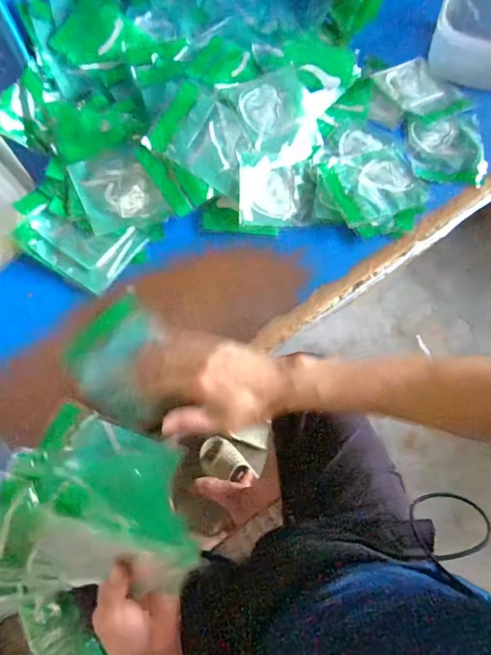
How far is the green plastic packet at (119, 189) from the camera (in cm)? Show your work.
Endpoints: (113, 149), (148, 228)
Real size ≈ 11.1 cm
Size in pixels = sqrt((148 - 113)^2 + (228 - 149)^2) = 86 px
Focal length ≈ 400 px
Distance = focal length * real size / size in pixels = 400 * 11.1 / 86 = 51.6 cm
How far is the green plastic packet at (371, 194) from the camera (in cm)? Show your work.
Endpoints: (324, 194), (425, 194)
Real size ≈ 13.9 cm
Size in pixels = 425 - 324 = 101 px
Distance = focal length * real size / size in pixels = 400 * 13.9 / 101 = 55.0 cm
